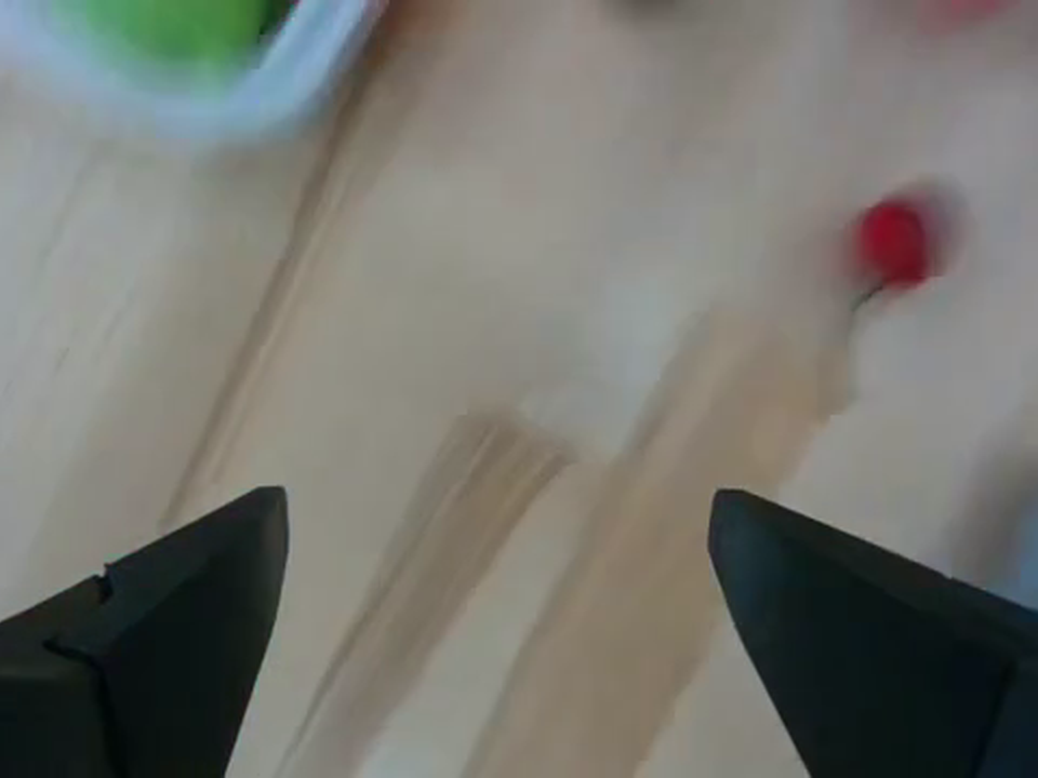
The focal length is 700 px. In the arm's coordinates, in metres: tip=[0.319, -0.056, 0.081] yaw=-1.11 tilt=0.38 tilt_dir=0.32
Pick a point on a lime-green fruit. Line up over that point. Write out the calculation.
Lime-green fruit: at (169, 31)
Where the gripper would land: (460, 474)
Offset right in the image ≈ -0.064 m
Offset up in the image ≈ 0.096 m
Image right, in the arm's axes = (cos(yaw), sin(yaw)) = (cos(-1.11), sin(-1.11)) = (0.445, -0.896)
Image up, in the arm's axes = (-sin(yaw), cos(yaw)) = (0.896, 0.445)
Move = offset right × image right + offset up × image up = -0.064 × (0.445, -0.896) + 0.096 × (0.896, 0.445) = (0.058, 0.100) m
New position = tip + move = (0.319, -0.056) + (0.058, 0.100) = (0.377, 0.044) m
Length of the move = √(0.058² + 0.100²) = 0.116 m
Lined up already (within 0.02 m)? 0.116 ≥ 0.02, so no
